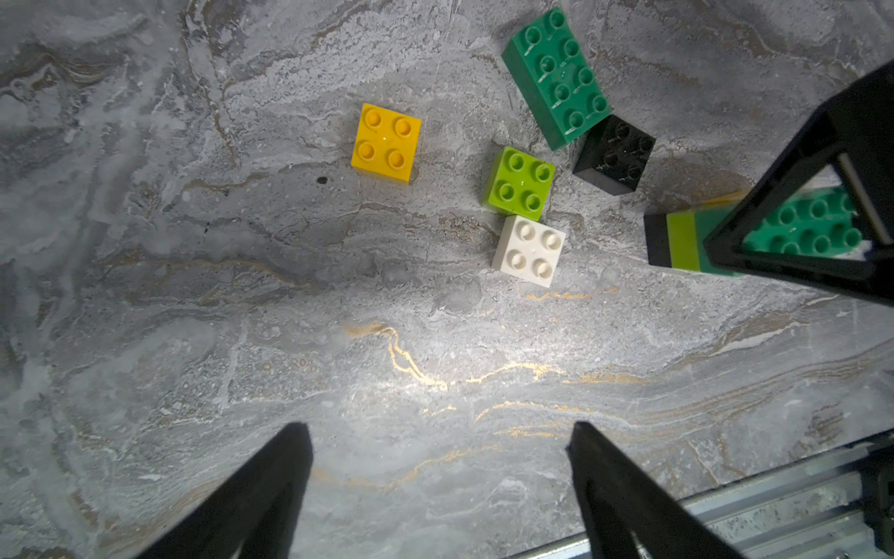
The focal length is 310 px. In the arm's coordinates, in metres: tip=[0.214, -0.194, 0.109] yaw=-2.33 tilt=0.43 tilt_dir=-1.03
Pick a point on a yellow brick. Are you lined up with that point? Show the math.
Yellow brick: at (386, 142)
Where the gripper would land: (420, 344)
Offset right in the picture ≈ -0.019 m
Offset up in the picture ≈ 0.109 m
Picture right, in the arm's axes = (cos(yaw), sin(yaw)) = (cos(-2.33), sin(-2.33)) = (-0.688, -0.725)
Picture up, in the arm's axes = (-sin(yaw), cos(yaw)) = (0.725, -0.688)
Move = offset right * picture right + offset up * picture up = -0.019 * (-0.688, -0.725) + 0.109 * (0.725, -0.688) = (0.092, -0.061) m
New position = tip + move = (0.214, -0.194) + (0.092, -0.061) = (0.306, -0.255) m
Length of the move = sqrt(0.092^2 + (-0.061)^2) = 0.110 m
Lined up (within 0.02 m)? 0.110 >= 0.02, so no
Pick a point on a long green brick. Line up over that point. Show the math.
Long green brick: at (551, 71)
Where the gripper would land: (420, 344)
Offset right in the picture ≈ 0.070 m
Offset up in the picture ≈ 0.147 m
Picture right, in the arm's axes = (cos(yaw), sin(yaw)) = (cos(-2.33), sin(-2.33)) = (-0.688, -0.725)
Picture up, in the arm's axes = (-sin(yaw), cos(yaw)) = (0.725, -0.688)
Move = offset right * picture right + offset up * picture up = 0.070 * (-0.688, -0.725) + 0.147 * (0.725, -0.688) = (0.058, -0.152) m
New position = tip + move = (0.214, -0.194) + (0.058, -0.152) = (0.272, -0.346) m
Length of the move = sqrt(0.058^2 + (-0.152)^2) = 0.163 m
Lined up before moving (within 0.02 m)? 0.163 >= 0.02, so no
